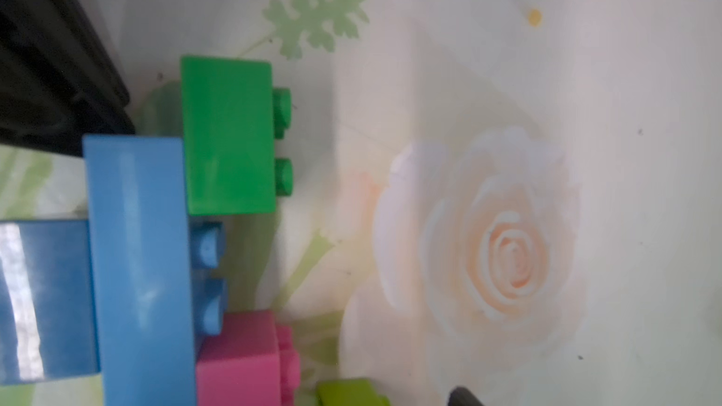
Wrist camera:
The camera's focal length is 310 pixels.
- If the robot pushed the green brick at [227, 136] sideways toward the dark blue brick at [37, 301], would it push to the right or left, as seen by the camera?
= left
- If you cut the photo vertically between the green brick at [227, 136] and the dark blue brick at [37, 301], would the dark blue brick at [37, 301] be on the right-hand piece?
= no
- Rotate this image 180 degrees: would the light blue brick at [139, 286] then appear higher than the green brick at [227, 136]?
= yes
